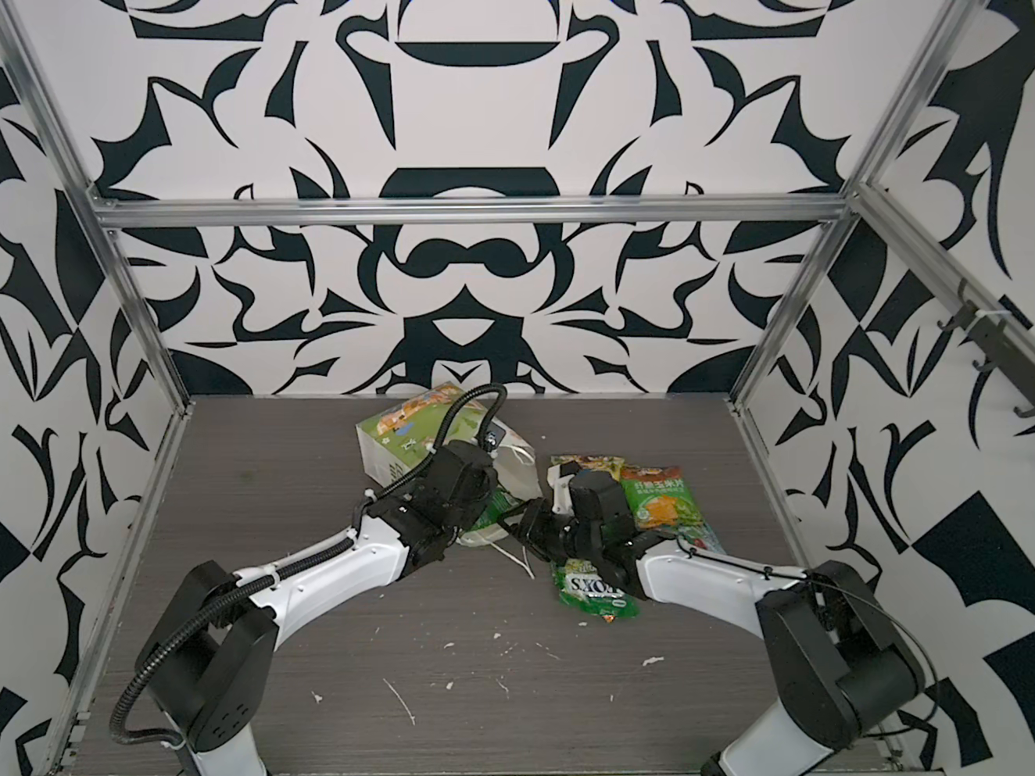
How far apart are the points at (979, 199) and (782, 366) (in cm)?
44.2
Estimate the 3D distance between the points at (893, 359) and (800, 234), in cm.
27.3
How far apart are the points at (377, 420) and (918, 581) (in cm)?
80.5
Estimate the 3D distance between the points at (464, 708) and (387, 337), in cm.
69.5
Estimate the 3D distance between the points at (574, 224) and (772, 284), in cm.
39.0
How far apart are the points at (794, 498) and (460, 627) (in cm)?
69.5
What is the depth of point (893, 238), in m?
0.836
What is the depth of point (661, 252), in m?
1.032
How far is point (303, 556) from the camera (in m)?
0.537
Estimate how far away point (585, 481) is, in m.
0.745
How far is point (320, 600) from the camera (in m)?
0.547
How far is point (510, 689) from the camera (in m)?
0.862
